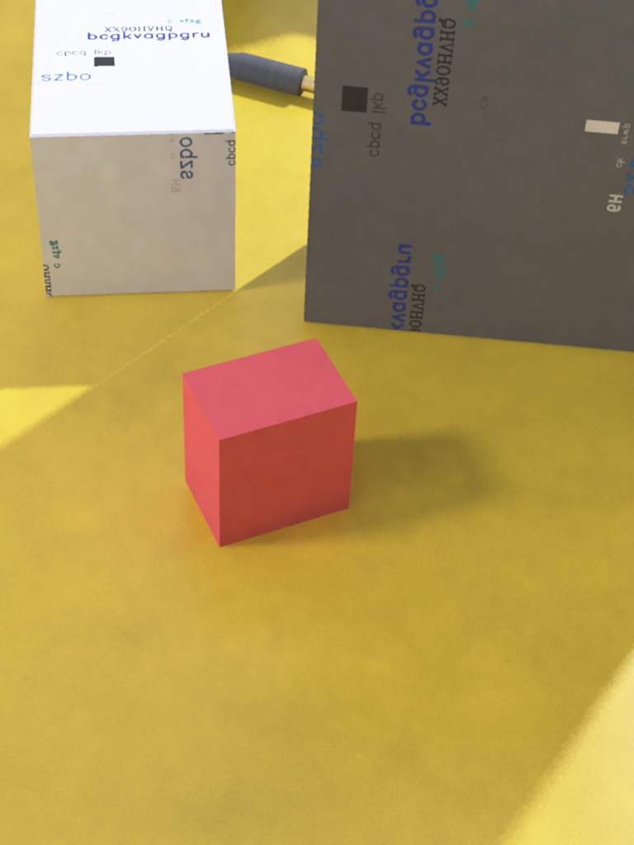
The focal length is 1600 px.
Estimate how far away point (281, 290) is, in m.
0.573
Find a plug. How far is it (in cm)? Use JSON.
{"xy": [270, 73], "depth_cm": 65.6}
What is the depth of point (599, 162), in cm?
50.2
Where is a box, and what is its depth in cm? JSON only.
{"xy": [133, 146], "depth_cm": 52.4}
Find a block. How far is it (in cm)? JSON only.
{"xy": [268, 441], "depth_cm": 46.3}
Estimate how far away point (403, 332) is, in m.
0.560
